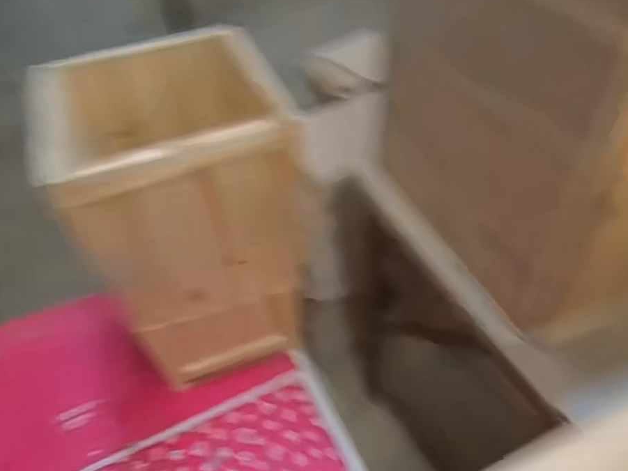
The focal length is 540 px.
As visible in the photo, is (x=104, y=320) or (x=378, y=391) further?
(x=378, y=391)

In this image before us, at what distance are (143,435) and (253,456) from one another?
0.220m

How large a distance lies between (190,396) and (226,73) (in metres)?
0.542

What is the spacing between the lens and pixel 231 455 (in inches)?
30.31

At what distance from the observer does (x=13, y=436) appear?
2.634 feet

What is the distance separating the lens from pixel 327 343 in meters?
1.233

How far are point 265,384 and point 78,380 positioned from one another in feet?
0.994

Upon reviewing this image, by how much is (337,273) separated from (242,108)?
0.404 metres

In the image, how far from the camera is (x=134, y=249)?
0.604 metres

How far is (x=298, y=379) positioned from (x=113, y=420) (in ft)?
1.006

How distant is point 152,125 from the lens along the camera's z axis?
29.77 inches

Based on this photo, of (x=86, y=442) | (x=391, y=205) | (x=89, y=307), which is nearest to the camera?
(x=391, y=205)

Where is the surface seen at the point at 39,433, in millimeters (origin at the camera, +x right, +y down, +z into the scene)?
(-413, 298, 803)

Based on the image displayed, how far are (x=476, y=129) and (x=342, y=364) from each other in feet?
2.594

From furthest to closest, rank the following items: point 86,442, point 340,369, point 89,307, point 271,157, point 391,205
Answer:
point 340,369 > point 89,307 > point 86,442 > point 391,205 > point 271,157

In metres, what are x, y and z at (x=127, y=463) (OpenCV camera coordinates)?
(-0.270, 0.330, 0.772)

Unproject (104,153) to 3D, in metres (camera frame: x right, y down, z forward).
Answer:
(-0.290, -0.114, 0.743)

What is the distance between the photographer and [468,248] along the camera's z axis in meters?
0.637

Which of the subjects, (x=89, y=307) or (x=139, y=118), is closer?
(x=139, y=118)

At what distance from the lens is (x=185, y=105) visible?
0.755 metres

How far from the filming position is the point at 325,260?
3.388 feet

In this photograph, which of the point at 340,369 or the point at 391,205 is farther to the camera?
the point at 340,369

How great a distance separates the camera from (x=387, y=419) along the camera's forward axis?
1.175m
